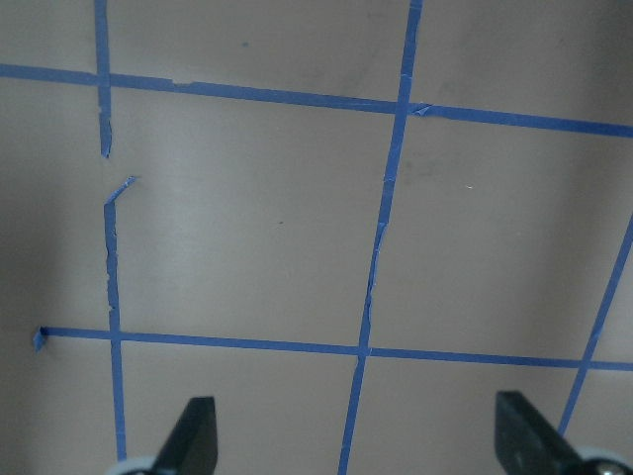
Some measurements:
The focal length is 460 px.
For this image, determine the depth of the spot at pixel [256, 364].
Around 46.4 centimetres.
Estimate the real-world distance between the spot at pixel [218, 220] and the spot at pixel [237, 76].
Around 12.3 centimetres.
Depth estimate for the spot at pixel [218, 220], please.
Around 41.0 centimetres.
How far away from the viewer does the spot at pixel [319, 100] sit?
Around 37.8 centimetres.
What's the depth of the spot at pixel [435, 172] in this frame?
Around 40.3 centimetres.
Please identify which of the spot at pixel [282, 400] and the spot at pixel [237, 76] is nearest the camera.
The spot at pixel [237, 76].
Along the viewing direction, how far away is the spot at pixel [367, 429]?
Around 49.9 centimetres.
Please compute the straight-line distance between the spot at pixel [435, 172] and the spot at pixel [319, 100].
Around 11.9 centimetres.
